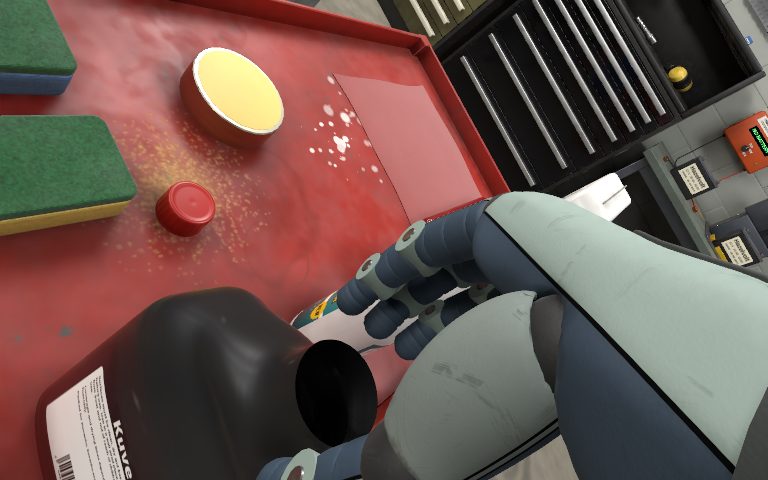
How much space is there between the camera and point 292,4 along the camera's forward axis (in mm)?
585

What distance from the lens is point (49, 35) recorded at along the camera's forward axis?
1.098 feet

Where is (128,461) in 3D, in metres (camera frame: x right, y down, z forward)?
(-0.098, 0.085, 0.186)

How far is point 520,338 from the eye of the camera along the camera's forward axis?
0.08 m

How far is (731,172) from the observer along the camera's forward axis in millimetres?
2784

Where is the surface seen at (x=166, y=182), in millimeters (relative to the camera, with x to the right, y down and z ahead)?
(-175, -46, 390)

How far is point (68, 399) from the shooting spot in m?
0.23

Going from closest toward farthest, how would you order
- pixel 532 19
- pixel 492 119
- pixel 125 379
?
pixel 125 379, pixel 532 19, pixel 492 119

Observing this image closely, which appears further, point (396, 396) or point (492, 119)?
point (492, 119)

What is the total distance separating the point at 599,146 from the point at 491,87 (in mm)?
694

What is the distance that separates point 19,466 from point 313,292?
0.24 metres

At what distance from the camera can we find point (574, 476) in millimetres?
2314

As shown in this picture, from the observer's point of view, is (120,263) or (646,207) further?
(646,207)

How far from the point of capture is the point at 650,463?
57 millimetres

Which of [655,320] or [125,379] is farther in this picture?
[125,379]

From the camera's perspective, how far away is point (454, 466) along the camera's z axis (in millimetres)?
81

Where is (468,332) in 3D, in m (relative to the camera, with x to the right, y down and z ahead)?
(0.014, 0.016, 0.082)

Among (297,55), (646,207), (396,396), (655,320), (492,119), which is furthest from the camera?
(646,207)

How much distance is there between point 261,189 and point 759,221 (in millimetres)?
2953

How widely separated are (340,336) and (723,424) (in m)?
0.32

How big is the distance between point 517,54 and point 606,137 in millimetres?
670

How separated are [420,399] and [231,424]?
9.3 cm

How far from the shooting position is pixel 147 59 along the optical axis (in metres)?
0.43
